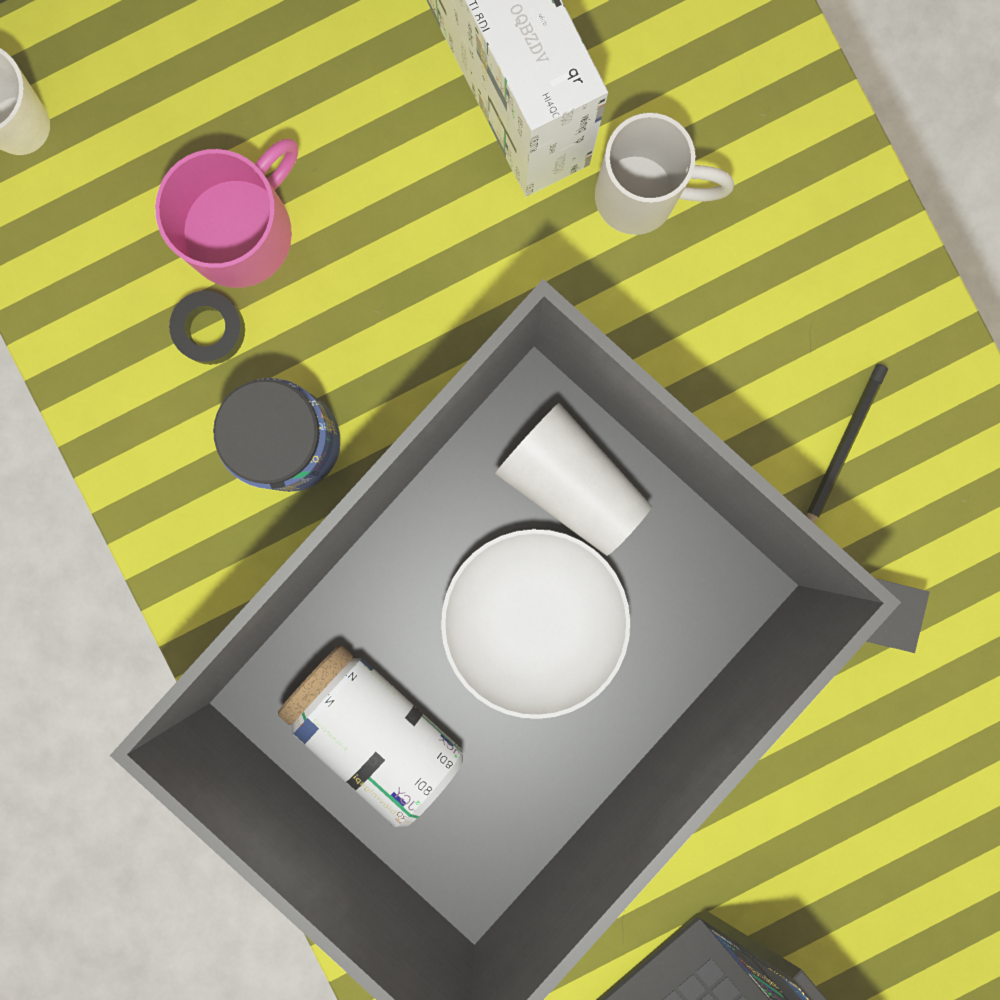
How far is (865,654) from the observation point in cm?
97.7

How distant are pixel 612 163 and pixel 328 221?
0.763ft

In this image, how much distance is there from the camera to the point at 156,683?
1.649 meters

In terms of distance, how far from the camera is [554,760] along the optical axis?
3.190 feet

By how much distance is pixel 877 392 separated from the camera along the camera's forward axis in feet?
3.200

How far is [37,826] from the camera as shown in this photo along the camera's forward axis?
1.645 m

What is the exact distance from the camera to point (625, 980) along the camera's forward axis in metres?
0.961

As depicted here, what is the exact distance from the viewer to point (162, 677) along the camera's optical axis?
1.649 metres

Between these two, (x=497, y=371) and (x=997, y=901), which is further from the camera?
(x=997, y=901)

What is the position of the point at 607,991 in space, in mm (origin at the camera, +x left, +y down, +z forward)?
(-85, 389, 966)

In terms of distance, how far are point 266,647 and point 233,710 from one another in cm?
5.6

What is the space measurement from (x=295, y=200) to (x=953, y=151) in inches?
41.83

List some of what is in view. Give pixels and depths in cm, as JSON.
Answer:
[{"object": "bowl", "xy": [535, 624], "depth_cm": 97.0}, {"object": "mug", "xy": [227, 214], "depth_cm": 97.9}]

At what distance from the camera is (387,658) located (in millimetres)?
974

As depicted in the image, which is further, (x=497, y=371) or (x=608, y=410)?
(x=608, y=410)

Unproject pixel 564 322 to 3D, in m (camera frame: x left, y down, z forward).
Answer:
(-0.041, -0.114, 0.785)

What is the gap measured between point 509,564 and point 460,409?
156mm
